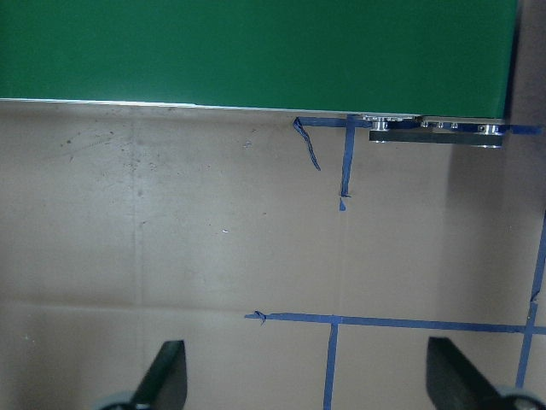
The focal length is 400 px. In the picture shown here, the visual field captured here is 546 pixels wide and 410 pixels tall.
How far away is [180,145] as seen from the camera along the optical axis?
46.4 centimetres

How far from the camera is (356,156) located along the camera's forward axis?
1.505ft

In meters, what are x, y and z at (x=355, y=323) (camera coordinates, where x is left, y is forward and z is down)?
(-0.100, 0.493, 0.147)

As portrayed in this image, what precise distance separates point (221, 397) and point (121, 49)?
0.429 m

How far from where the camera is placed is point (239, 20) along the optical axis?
372mm

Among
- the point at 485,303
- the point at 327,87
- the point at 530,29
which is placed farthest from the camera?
the point at 485,303

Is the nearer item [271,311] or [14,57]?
[14,57]

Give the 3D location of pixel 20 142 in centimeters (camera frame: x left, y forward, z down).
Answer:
(30.3, 47.0, -7.5)

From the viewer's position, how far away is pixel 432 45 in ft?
1.210

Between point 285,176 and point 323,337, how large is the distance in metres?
0.208

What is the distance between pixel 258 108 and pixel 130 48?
135mm

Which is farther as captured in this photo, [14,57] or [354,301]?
[354,301]

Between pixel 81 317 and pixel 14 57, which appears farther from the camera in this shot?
pixel 81 317

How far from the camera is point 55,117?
464 mm

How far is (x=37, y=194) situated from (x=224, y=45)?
0.972ft

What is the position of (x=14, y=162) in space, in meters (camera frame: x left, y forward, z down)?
(0.312, 0.475, -0.051)

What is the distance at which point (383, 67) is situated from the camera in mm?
373

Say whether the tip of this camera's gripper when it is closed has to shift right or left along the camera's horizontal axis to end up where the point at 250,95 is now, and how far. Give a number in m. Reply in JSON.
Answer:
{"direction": "left", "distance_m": 0.035}

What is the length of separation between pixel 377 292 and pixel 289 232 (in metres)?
0.131

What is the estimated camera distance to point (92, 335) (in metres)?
0.509

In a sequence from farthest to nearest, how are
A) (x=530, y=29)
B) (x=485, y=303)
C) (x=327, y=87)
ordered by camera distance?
(x=485, y=303) → (x=530, y=29) → (x=327, y=87)

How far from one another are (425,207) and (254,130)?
0.717ft

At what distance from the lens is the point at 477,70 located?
371mm

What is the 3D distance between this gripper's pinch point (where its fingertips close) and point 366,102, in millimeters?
278

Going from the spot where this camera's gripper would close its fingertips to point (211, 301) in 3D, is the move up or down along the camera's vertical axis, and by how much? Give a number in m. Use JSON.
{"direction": "down", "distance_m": 0.062}

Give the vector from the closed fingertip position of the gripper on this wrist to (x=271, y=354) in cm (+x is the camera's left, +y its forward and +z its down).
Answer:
(1.6, 34.4, 13.3)

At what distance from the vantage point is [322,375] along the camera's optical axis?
19.93 inches
